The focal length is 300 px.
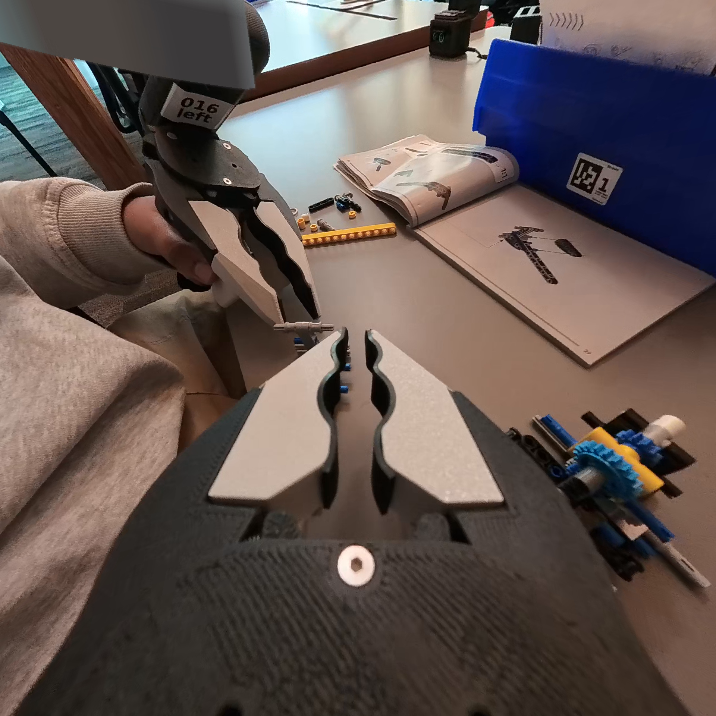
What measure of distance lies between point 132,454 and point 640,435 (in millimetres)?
241

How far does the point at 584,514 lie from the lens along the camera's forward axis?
11.9 cm

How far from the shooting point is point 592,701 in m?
0.04

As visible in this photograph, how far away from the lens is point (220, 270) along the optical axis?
0.20 meters

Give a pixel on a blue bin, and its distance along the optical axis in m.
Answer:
(581, 128), 0.241 m

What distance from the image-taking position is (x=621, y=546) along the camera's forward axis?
0.13 metres

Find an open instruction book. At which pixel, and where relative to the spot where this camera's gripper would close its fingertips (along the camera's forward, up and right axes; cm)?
(562, 271), offset (8.3, 5.3, 16.0)

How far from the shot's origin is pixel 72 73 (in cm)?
123.3

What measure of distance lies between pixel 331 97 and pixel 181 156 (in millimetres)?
496

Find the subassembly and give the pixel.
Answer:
(306, 328)

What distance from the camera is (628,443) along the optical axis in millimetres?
113

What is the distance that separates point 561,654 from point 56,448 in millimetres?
199

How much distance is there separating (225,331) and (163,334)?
0.204ft

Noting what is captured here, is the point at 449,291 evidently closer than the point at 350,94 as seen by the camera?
Yes

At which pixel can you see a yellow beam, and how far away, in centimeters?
(348, 234), 29.4 centimeters

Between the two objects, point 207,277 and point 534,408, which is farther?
point 207,277

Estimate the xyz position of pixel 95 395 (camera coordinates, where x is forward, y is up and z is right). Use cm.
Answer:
(16.2, -2.0, -14.1)

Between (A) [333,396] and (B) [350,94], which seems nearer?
(A) [333,396]

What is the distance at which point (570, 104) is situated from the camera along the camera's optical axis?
9.41 inches

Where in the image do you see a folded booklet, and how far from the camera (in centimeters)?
[426, 178], 30.5 centimeters

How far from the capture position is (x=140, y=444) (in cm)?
17.6

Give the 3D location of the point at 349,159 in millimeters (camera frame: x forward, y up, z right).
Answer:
(381, 252, -11)
